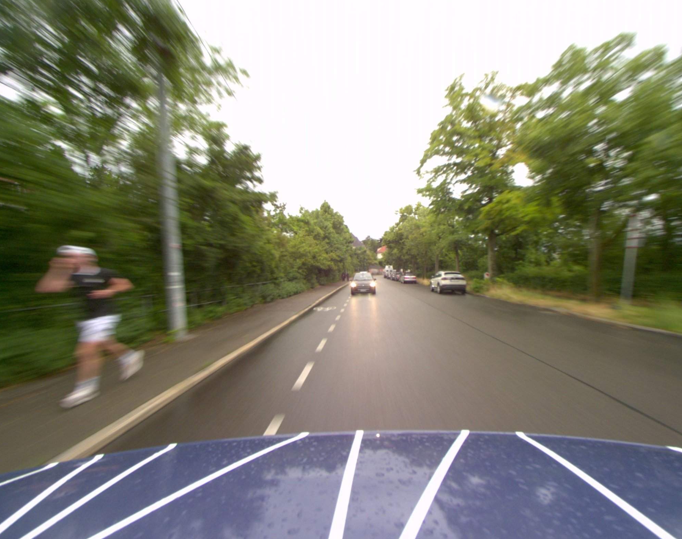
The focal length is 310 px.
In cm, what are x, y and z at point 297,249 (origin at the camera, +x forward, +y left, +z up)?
(2247, 302, 137)

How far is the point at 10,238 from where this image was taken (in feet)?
14.7

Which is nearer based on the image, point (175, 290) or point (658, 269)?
point (175, 290)

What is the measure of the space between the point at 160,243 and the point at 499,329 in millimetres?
9254

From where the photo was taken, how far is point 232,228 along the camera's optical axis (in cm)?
971

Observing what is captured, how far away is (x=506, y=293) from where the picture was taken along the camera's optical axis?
1517 cm

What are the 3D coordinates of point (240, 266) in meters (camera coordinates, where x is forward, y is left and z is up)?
(12.13, 3.80, 0.12)

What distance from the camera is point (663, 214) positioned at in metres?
11.5

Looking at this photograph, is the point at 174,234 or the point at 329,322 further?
the point at 329,322

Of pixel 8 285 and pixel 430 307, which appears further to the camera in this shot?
pixel 430 307

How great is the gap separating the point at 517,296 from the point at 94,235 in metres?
17.2

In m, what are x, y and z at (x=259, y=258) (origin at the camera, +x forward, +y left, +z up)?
(13.29, 3.37, 0.45)

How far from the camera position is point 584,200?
9.72 meters

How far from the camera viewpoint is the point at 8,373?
449 centimetres

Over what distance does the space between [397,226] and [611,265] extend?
35007mm

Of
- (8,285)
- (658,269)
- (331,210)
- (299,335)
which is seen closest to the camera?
(8,285)

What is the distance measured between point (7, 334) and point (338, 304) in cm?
1202

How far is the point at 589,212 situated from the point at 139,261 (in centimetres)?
1420

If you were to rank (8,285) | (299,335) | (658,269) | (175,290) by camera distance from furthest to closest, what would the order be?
(658,269) > (299,335) > (175,290) > (8,285)

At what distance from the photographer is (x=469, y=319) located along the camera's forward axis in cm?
1005

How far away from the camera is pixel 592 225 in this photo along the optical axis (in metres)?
11.1

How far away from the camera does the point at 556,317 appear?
1014 cm

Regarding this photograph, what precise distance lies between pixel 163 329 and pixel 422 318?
25.3 ft
